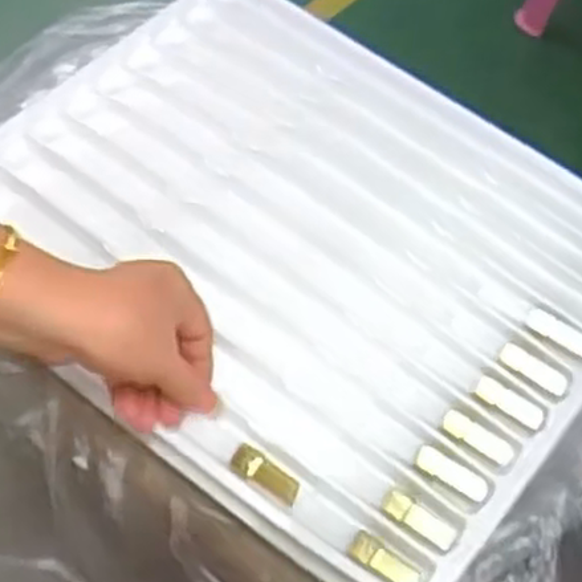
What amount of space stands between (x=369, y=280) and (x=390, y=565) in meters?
0.187

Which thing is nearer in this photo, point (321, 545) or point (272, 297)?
point (321, 545)

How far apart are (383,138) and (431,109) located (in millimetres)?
47

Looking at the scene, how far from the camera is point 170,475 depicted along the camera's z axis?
0.560 meters

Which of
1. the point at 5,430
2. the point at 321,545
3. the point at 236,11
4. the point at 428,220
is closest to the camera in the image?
the point at 321,545

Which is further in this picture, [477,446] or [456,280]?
[456,280]

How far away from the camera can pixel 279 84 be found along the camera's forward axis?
68.7 cm

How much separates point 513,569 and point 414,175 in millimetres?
270

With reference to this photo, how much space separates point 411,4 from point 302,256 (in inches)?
40.82

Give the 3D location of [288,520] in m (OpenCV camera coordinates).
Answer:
(-0.001, 0.122, 0.514)

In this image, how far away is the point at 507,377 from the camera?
1.850 ft

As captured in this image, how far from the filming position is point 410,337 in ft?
1.909

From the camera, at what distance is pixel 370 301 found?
597mm

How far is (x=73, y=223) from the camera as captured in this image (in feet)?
2.033

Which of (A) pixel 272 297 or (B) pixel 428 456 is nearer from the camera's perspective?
(B) pixel 428 456

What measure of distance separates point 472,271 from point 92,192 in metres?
0.253

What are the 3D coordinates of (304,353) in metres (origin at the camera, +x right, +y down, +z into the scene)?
(0.009, 0.037, 0.575)

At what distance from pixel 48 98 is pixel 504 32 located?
996 millimetres

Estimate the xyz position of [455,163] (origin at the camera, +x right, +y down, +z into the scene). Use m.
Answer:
(0.116, -0.090, 0.664)

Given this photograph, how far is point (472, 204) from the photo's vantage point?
0.647 m

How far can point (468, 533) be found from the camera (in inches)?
19.83

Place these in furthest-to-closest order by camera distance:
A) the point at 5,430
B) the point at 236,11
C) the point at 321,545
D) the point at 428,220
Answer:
1. the point at 236,11
2. the point at 428,220
3. the point at 5,430
4. the point at 321,545

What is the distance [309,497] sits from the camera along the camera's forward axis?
1.703ft
